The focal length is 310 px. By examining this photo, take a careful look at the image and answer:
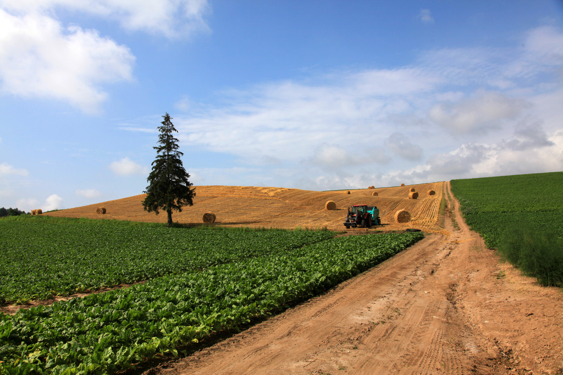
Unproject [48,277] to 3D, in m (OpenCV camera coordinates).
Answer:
(-9.49, 3.66, 12.68)

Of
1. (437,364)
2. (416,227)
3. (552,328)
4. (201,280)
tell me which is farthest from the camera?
(416,227)

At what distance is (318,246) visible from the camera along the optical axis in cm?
1881

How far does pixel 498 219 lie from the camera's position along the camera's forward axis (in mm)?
29344

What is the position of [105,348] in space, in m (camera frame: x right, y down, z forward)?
(-3.03, 2.77, 5.36)

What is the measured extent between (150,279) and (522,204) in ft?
150

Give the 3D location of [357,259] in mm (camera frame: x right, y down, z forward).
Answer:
(3284, 3140, 13539)

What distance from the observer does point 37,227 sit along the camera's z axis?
112 feet

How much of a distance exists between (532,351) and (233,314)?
6.02m

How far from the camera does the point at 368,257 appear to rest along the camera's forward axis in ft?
46.6

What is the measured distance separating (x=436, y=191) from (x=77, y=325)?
64616mm

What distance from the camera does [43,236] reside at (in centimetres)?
2730

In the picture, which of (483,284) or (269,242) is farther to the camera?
(269,242)

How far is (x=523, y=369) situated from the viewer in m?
5.39

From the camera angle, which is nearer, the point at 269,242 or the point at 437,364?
the point at 437,364

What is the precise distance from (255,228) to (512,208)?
30.5 meters

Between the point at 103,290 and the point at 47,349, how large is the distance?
6.85 m

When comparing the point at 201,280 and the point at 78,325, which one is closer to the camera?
the point at 78,325

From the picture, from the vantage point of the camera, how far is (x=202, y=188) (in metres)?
66.8

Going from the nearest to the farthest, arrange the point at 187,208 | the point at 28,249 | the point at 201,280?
1. the point at 201,280
2. the point at 28,249
3. the point at 187,208

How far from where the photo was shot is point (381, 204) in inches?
1727

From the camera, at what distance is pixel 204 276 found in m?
11.0

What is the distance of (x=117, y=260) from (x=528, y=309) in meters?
16.7
